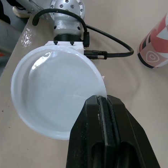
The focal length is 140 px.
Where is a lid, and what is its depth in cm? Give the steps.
Pixel: (57, 96)
Edges: (18, 114), (96, 67)
Span in pixels = sqrt((96 - 18)^2 + (114 - 67)^2) = 91 px
Physical span: about 7.0 cm
Distance from the camera = focal length * physical span / span in pixels = 140 * 7.0 / 91 = 10.8 cm
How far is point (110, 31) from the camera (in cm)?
28.2
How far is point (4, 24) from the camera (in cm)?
40.3
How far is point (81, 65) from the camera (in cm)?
10.8
